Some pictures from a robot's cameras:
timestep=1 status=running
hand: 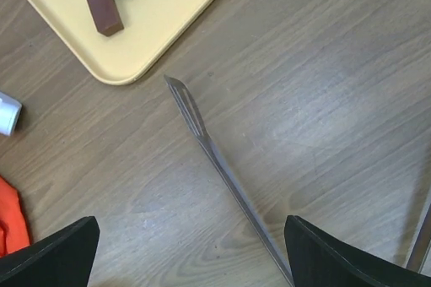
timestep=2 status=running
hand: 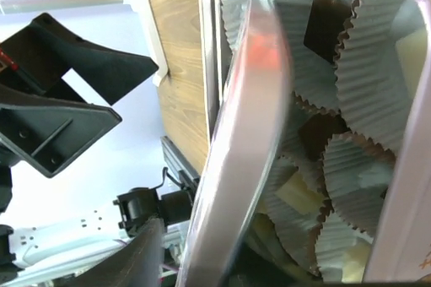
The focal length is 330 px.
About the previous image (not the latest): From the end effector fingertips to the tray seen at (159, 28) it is 0.20 m.
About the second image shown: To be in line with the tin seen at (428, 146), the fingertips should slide 0.07 m to the right.
